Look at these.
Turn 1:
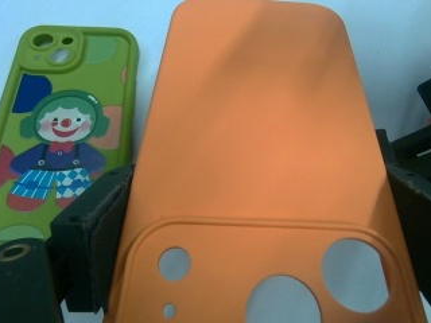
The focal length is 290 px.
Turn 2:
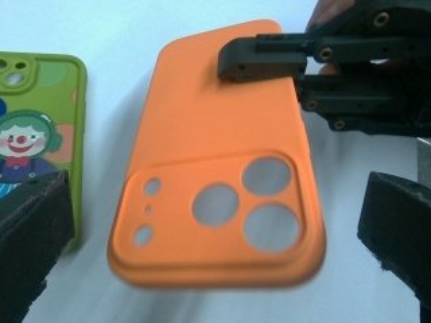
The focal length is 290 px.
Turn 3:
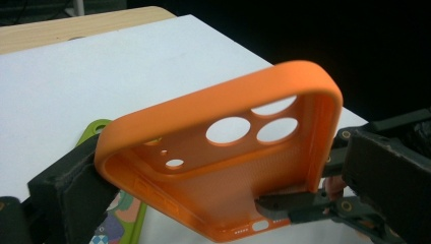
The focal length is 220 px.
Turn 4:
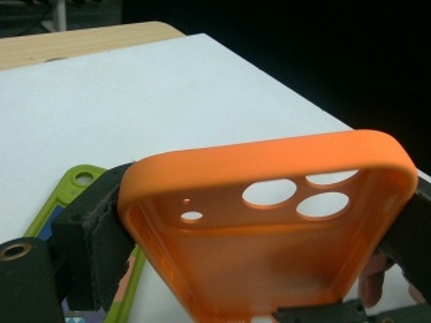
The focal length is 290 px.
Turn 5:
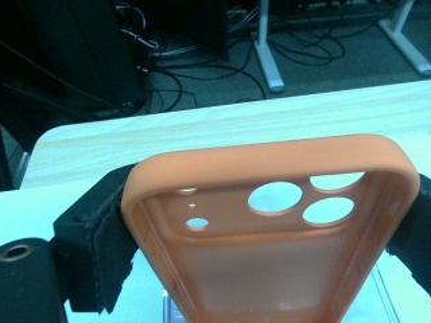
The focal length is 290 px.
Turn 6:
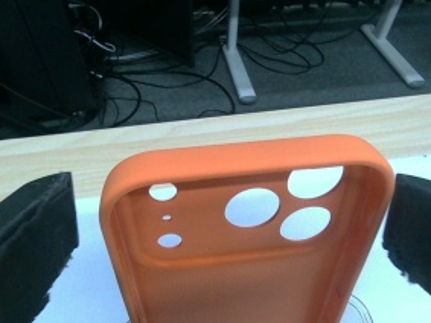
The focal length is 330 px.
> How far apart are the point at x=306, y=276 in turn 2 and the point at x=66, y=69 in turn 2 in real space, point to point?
8.3 in
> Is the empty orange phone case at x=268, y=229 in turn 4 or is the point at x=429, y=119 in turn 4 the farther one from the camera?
the point at x=429, y=119 in turn 4
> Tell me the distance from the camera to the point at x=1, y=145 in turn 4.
9.5 in
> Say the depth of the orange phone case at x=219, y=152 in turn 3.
3.8 in
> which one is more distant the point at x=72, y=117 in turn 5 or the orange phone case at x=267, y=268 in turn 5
the point at x=72, y=117 in turn 5
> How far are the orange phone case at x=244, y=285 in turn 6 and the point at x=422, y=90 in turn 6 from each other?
63.5 in
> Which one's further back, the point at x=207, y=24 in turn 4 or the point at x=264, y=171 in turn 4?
the point at x=207, y=24 in turn 4
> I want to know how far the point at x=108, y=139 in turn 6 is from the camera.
12.6 in
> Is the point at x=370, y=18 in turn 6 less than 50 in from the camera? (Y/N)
N
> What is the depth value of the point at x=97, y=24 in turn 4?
72.8 in
